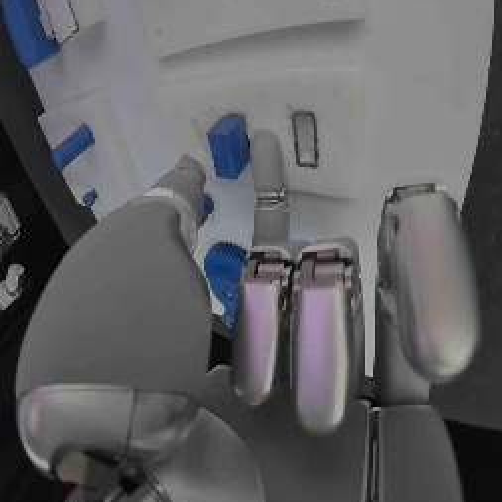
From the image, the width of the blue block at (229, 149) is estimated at 0.8 inches.
